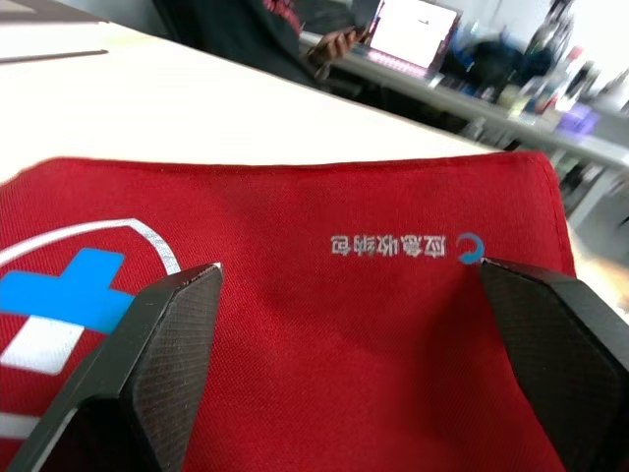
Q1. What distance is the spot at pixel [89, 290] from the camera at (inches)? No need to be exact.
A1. 4 inches

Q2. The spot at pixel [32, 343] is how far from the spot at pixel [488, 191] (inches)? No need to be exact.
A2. 5 inches

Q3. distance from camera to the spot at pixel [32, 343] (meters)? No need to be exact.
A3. 0.10 meters

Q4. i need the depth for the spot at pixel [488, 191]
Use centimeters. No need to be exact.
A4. 11 centimeters

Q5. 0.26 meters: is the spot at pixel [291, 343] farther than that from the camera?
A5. no

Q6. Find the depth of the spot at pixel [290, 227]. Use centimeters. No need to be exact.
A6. 13 centimeters

